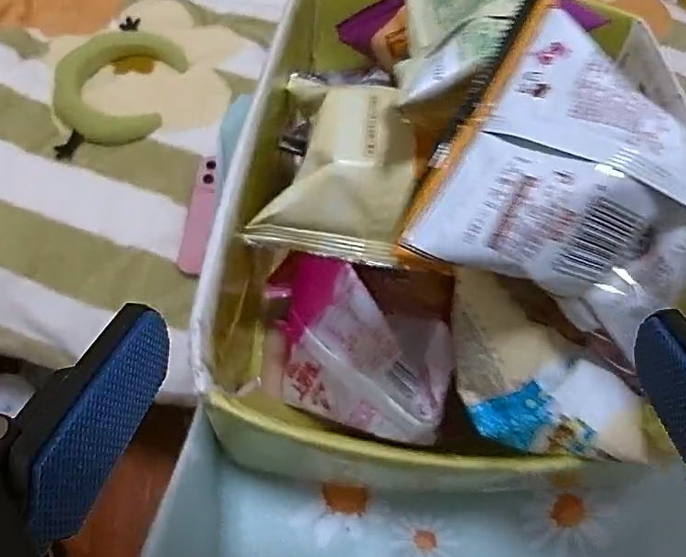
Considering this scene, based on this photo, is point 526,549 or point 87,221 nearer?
point 526,549

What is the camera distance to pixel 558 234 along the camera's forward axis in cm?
16.8

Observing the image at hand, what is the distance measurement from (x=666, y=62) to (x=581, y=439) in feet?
0.934

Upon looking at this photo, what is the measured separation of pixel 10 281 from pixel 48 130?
0.639ft

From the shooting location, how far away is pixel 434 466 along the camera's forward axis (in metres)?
0.211

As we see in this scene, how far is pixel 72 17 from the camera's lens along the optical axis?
70.7 cm

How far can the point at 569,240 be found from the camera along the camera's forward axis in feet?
0.556

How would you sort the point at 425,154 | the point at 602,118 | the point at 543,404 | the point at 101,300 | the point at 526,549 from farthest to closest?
the point at 101,300 → the point at 526,549 → the point at 425,154 → the point at 543,404 → the point at 602,118

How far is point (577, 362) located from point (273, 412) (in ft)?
0.546

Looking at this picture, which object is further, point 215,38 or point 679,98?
point 215,38

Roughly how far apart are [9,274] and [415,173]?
1.719ft

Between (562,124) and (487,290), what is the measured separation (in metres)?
0.072

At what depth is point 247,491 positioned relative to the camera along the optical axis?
29.8 centimetres

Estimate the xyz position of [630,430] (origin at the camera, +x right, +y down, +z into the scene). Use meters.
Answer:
(0.108, 0.064, 0.194)

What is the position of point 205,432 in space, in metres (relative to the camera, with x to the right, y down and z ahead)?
(-0.068, 0.078, 0.267)

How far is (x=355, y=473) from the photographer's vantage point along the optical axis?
0.826 feet

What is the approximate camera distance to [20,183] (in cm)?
58.8

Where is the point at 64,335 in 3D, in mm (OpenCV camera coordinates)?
(-307, 76, 571)

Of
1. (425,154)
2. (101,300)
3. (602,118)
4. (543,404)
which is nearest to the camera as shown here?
(602,118)

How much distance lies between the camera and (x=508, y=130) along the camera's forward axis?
0.175 meters

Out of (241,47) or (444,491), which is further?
(241,47)

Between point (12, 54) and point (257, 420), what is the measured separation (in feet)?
2.370

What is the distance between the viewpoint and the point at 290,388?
30.7 cm
